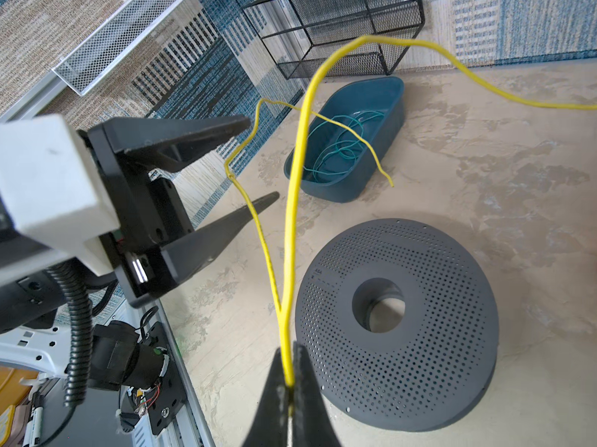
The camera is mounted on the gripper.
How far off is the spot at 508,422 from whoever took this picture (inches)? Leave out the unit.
9.0

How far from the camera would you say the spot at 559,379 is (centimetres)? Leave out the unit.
22.7

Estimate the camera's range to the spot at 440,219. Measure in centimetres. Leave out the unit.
35.2

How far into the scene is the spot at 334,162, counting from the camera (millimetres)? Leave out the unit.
521

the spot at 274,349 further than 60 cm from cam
No

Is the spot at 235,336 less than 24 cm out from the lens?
No

